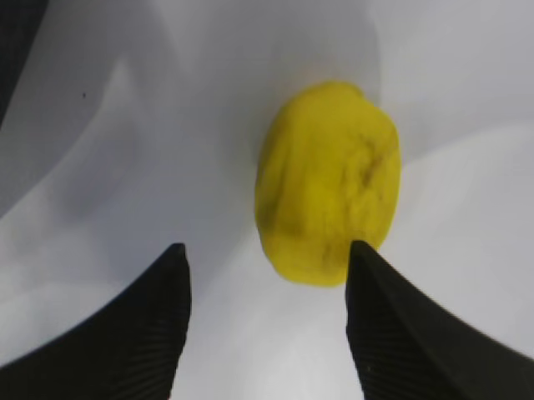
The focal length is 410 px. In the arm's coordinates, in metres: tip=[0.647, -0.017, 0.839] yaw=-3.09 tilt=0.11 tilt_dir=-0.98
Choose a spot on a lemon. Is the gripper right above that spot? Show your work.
Lemon: at (327, 194)
Going straight down, the gripper lands at: (266, 252)
Offset right in the image ≈ 0.018 m
Offset up in the image ≈ 0.021 m
Image right, in the arm's axes = (cos(yaw), sin(yaw)) = (cos(-3.09), sin(-3.09)) = (-0.999, -0.052)
Image up, in the arm's axes = (-sin(yaw), cos(yaw)) = (0.052, -0.999)
Move = offset right · image right + offset up · image up = 0.018 · (-0.999, -0.052) + 0.021 · (0.052, -0.999) = (-0.017, -0.022) m
New position = tip + move = (0.647, -0.017) + (-0.017, -0.022) = (0.630, -0.039) m
Length of the move = √((-0.017)² + (-0.022)²) = 0.028 m
Lined up (within 0.02 m)? 0.028 ≥ 0.02, so no
